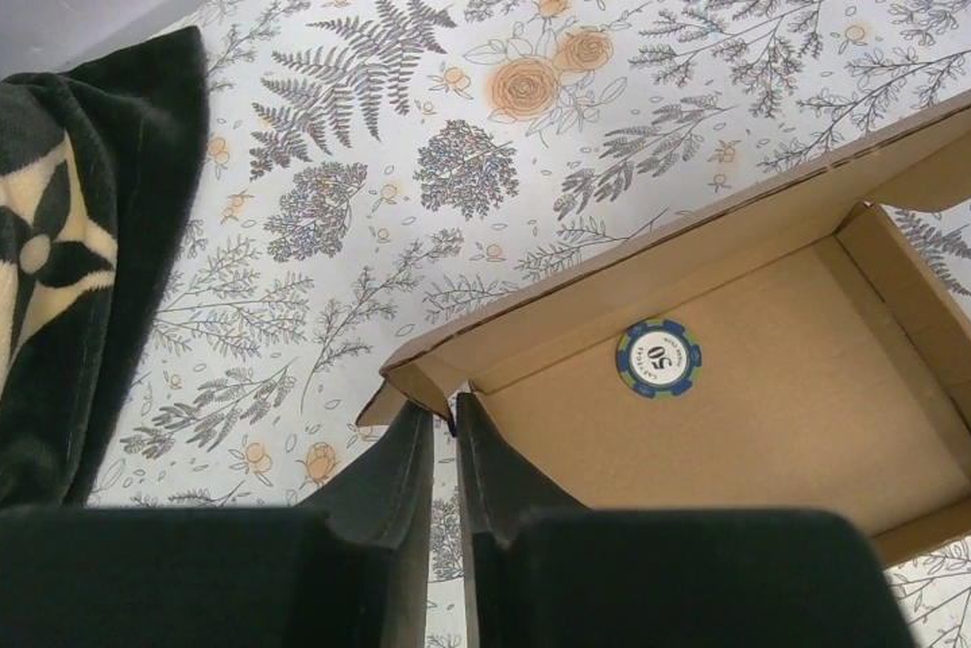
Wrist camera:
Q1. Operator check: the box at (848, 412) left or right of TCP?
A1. Right.

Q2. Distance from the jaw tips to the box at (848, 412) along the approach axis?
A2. 6.1 cm.

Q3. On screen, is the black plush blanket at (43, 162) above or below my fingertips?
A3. Above.

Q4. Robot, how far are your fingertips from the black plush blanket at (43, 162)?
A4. 31.4 cm.

